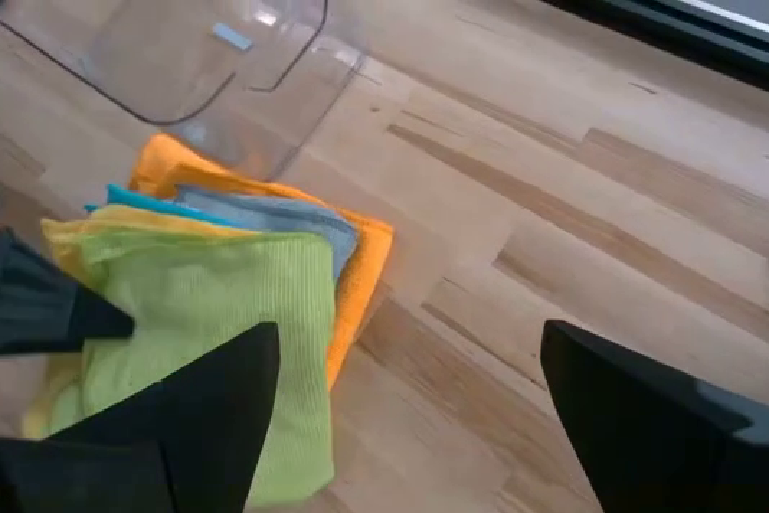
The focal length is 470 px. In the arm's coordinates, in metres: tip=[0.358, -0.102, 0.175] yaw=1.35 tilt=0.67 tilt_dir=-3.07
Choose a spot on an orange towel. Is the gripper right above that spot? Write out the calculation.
Orange towel: pixel (172, 166)
Spot straight below the gripper: (457, 373)
Error right in the image ≈ -0.186 m
Error up in the image ≈ 0.139 m
Image right, in the arm's axes = (cos(yaw), sin(yaw)) = (cos(1.35), sin(1.35)) = (0.219, 0.976)
Image up, in the arm's axes = (-sin(yaw), cos(yaw)) = (-0.976, 0.219)
Move = error right × image right + error up × image up = -0.186 × (0.219, 0.976) + 0.139 × (-0.976, 0.219) = (-0.176, -0.151) m
New position = tip + move = (0.358, -0.102) + (-0.176, -0.151) = (0.182, -0.253) m
Distance to move = √((-0.176)² + (-0.151)²) = 0.232 m
Lined up (within 0.02 m)? 0.232 ≥ 0.02, so no
